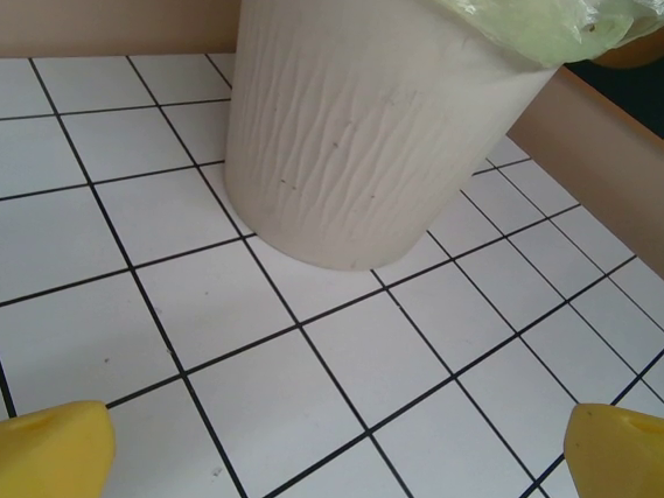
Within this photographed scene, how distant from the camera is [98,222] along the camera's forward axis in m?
0.38

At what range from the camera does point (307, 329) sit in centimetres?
38.0

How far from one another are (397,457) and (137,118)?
0.41 metres

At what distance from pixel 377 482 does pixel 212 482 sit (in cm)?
11.2

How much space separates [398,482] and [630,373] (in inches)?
11.77

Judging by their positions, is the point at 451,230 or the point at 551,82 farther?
the point at 551,82

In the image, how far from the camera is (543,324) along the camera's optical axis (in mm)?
472

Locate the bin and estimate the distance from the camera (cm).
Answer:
(360, 149), 31.8 cm

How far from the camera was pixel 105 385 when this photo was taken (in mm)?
302

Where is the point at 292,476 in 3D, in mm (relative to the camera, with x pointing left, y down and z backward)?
(26, 151, -302)

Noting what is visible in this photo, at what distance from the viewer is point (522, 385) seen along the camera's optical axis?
412mm

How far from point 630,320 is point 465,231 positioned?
215 mm

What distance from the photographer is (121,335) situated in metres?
0.33

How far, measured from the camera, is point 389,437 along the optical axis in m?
0.34

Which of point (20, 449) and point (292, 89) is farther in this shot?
point (292, 89)

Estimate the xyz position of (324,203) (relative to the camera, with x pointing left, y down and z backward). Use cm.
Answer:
(0.5, -3.6, -36.3)

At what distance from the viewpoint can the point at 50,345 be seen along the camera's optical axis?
307 millimetres

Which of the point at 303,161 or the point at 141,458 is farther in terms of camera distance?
the point at 303,161
